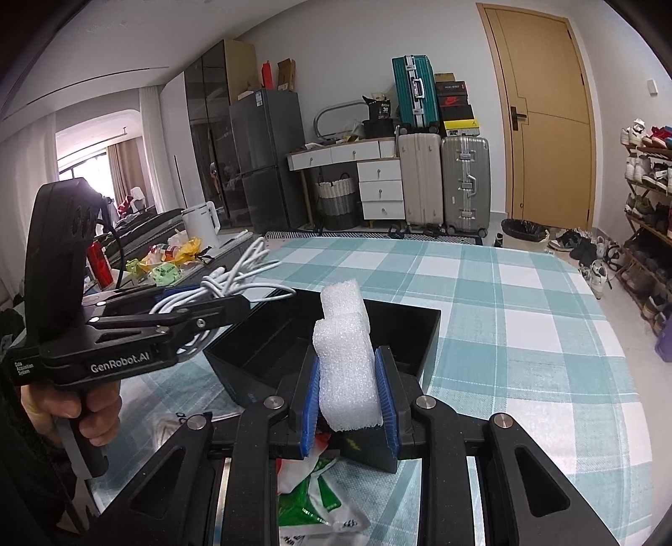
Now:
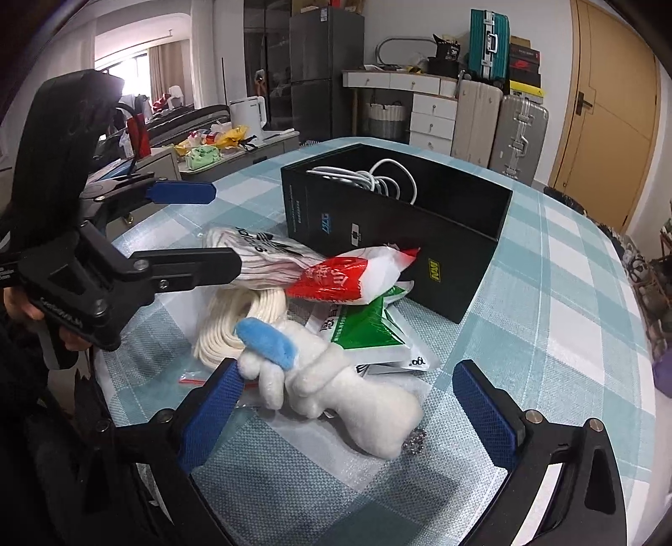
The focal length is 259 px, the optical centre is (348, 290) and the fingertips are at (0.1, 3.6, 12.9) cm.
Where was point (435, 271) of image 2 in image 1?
[354, 445]
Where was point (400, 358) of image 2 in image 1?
[327, 530]
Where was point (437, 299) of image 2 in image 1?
[368, 458]
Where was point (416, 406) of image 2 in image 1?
out of view
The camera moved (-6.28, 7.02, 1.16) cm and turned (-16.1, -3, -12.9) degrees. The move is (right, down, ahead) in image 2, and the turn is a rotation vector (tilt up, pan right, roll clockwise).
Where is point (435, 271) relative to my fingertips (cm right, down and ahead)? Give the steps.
Match in image 1: (354, 445)
Lens distortion: too large to triangulate
Depth by eye ≈ 16.3 cm
Right of the camera ≈ 5.7 cm
Down from the camera ≈ -1.2 cm
Offset = (right, down, depth) − fingertips = (5.7, -1.2, 16.3) − (0.1, 3.6, 12.9) = (5.6, -4.8, 3.4) cm
Would the fingertips close on that exact spot? no
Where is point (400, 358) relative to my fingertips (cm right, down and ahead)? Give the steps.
Match in image 1: (327, 530)
Lens distortion: too large to triangulate
Depth by eye ≈ 12.9 cm
Right of the camera ≈ 2.7 cm
Down from the camera ≈ 3.5 cm
Offset = (right, down, depth) − fingertips = (2.7, 3.5, 12.9) − (0.1, 3.6, 12.9) = (2.6, -0.1, 0.0) cm
Would the fingertips close on that exact spot? maybe
